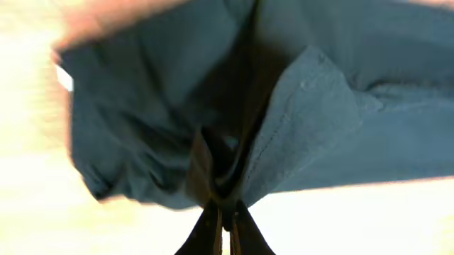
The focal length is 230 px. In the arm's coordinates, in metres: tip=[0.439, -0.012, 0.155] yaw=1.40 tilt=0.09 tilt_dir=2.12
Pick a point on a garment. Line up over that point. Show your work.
Garment: at (211, 70)
Spot straight below the gripper: (216, 102)
Error right in the image ≈ -0.005 m
Error up in the image ≈ 0.033 m
Image right, in the arm's axes = (cos(yaw), sin(yaw)) = (cos(1.40), sin(1.40)) = (0.170, 0.985)
Image up, in the arm's axes = (-sin(yaw), cos(yaw)) = (-0.985, 0.170)
Move = error right · image right + error up · image up = -0.005 · (0.170, 0.985) + 0.033 · (-0.985, 0.170) = (-0.033, 0.001) m
New position = tip + move = (0.439, -0.012) + (-0.033, 0.001) = (0.406, -0.011) m
Distance to move = √((-0.033)² + 0.001²) = 0.033 m
Lined up before moving (within 0.02 m)? 0.033 ≥ 0.02, so no
